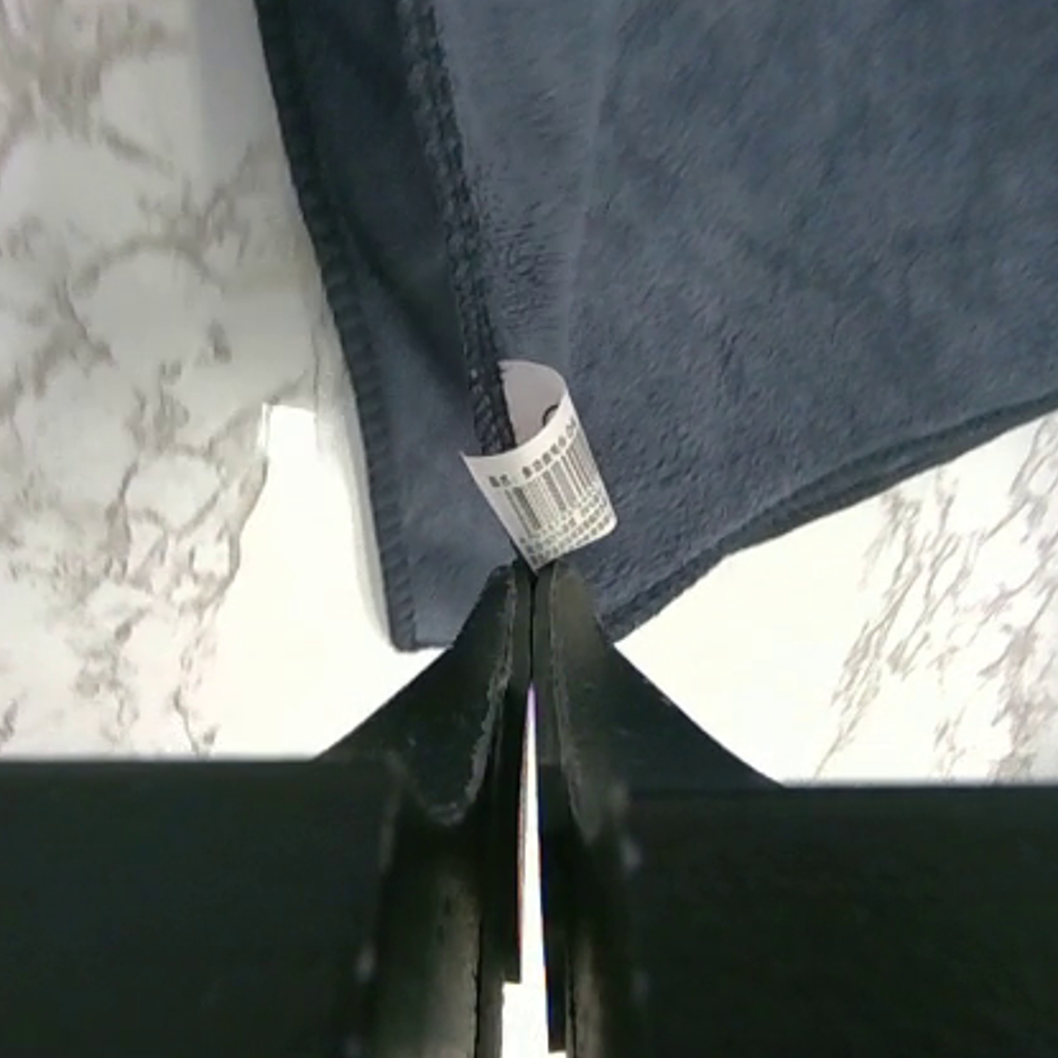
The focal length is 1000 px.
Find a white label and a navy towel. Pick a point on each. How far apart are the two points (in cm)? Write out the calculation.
White label: pixel (541, 488), depth ≈ 13.4 cm
Navy towel: pixel (852, 156), depth ≈ 21.8 cm
Difference in the image plane ≈ 9.8 cm
Depth difference = 21.8 - 13.4 = 8.4 cm
Total distance = √(difference in the image plane² + depth difference²) = √(9.8² + 8.4²) = 12.9 cm
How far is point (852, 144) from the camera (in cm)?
21.7
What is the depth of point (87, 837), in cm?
3.3
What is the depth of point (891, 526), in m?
0.31
